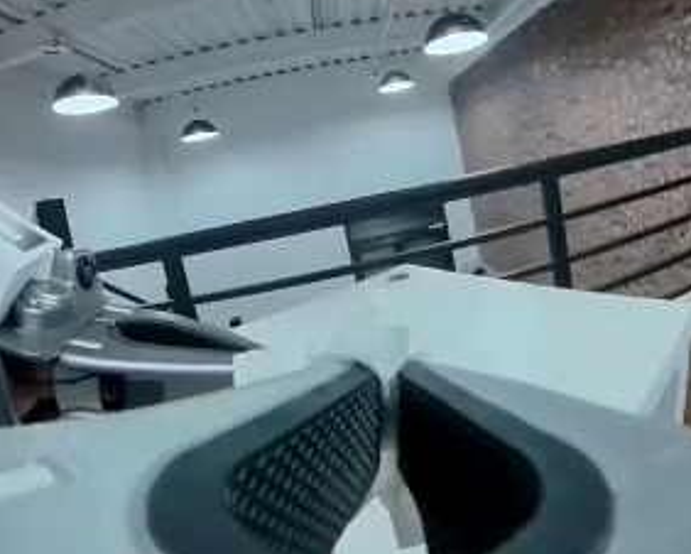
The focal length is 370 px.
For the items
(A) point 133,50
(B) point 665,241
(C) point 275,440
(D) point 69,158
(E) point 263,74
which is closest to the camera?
(C) point 275,440

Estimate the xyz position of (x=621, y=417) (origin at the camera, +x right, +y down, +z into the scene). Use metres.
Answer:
(0.059, 0.034, 0.070)

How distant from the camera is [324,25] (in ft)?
13.177

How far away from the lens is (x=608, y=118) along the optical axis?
2.541m

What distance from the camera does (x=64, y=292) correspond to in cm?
19.3

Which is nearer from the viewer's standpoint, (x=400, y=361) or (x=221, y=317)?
(x=400, y=361)

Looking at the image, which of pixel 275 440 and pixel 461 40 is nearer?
pixel 275 440

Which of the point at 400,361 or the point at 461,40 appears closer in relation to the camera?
the point at 400,361

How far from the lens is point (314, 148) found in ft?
17.926

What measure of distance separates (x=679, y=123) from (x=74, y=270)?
10.303 feet

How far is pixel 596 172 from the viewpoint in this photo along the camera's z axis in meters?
2.948

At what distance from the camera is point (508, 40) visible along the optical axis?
3646mm

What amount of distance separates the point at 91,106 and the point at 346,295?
9.501ft

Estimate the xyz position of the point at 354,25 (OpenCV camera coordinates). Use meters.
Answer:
(0.046, -3.222, 4.086)

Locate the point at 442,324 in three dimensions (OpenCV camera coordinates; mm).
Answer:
(187, 98, 727)

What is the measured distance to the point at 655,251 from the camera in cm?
249.9

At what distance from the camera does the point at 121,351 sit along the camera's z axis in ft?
0.599

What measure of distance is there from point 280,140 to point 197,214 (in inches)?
68.95

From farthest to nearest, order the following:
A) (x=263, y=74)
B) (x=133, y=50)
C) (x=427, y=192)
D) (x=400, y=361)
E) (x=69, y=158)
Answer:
(x=263, y=74)
(x=69, y=158)
(x=133, y=50)
(x=427, y=192)
(x=400, y=361)

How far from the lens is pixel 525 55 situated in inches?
134.02

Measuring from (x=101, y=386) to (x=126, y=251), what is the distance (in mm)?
1281

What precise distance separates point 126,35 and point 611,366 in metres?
4.768

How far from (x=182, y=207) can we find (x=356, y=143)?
2927 mm
